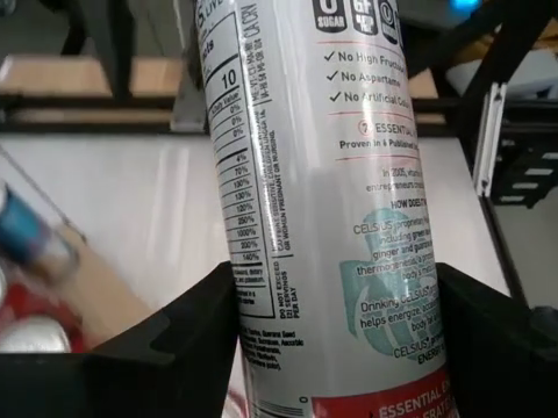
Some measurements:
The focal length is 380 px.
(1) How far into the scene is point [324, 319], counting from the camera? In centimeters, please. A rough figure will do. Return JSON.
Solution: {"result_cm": 7}
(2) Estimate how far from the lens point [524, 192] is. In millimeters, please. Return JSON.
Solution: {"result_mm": 687}
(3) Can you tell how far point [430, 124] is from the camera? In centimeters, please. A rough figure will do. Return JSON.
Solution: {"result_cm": 58}
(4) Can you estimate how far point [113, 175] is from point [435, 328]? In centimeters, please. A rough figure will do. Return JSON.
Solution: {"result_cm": 53}
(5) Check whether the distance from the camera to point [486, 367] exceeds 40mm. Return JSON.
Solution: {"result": true}
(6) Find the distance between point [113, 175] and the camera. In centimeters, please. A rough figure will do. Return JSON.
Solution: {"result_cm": 53}
